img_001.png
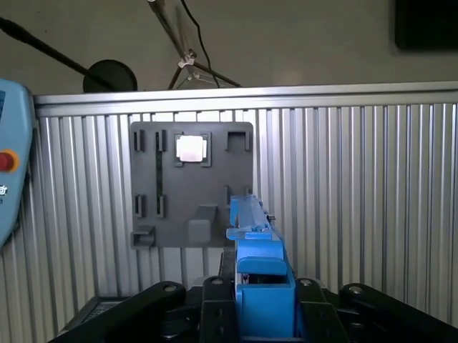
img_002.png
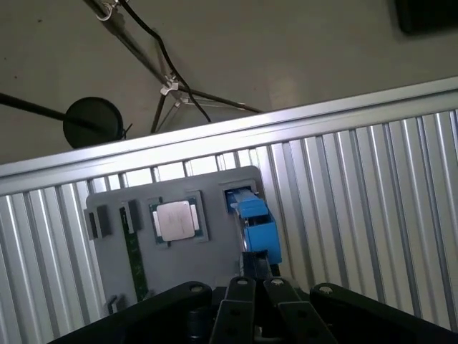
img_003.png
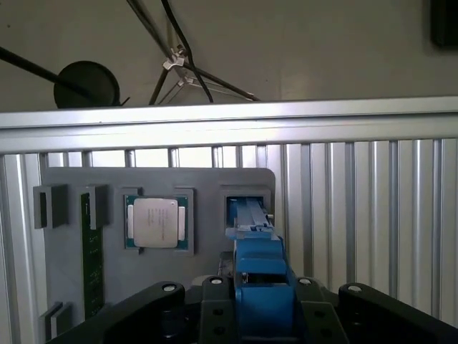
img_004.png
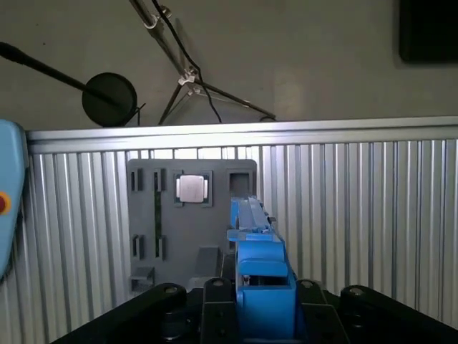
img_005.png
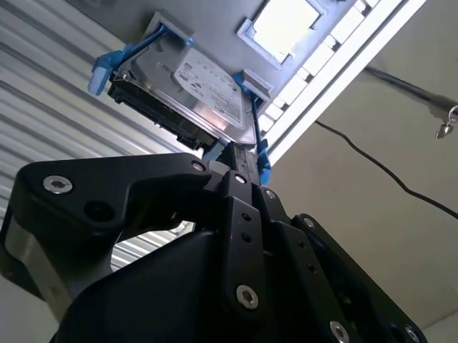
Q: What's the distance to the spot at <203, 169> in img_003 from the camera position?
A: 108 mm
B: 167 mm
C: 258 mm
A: C
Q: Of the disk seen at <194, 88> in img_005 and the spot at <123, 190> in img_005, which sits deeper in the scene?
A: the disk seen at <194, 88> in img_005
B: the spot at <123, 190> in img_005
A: A
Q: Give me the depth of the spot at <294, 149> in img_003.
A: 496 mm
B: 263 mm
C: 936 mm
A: B
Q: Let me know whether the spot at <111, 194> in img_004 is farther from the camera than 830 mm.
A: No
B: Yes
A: A
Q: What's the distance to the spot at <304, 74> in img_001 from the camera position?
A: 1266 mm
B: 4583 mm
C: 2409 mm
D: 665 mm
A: A
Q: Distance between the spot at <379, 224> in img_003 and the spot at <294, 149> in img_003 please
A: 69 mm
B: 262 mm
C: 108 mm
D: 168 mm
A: C
